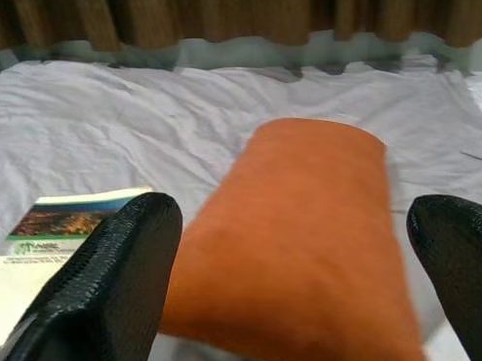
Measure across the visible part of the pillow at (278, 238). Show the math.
True size ≈ 19.7 cm
Endpoints: (189, 222), (404, 262)
Size in pixels = √((404 - 189)² + (262 - 222)²) = 219 px
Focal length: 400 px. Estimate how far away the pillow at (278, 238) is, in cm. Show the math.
Depth = focal length · true size / size in pixels = 400 · 19.7 / 219 = 36.0 cm
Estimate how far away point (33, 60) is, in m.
1.147
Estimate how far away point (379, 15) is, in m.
0.962
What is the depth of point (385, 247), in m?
0.357
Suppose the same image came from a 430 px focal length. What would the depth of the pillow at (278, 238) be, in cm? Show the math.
Depth = focal length · true size / size in pixels = 430 · 19.7 / 219 = 38.7 cm
